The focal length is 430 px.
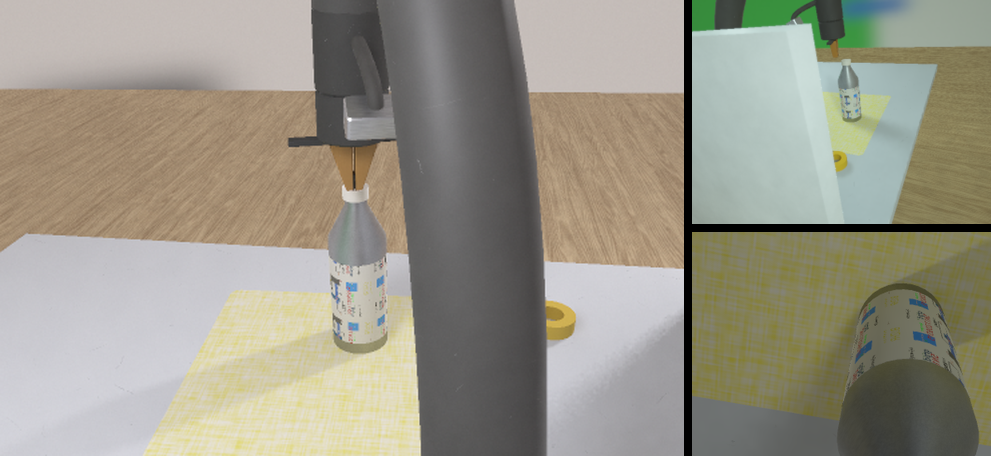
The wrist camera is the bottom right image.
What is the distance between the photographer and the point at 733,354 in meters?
0.36

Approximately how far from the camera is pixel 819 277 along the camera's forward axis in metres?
0.33

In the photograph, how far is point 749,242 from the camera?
0.32 m

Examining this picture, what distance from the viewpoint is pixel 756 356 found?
1.187ft
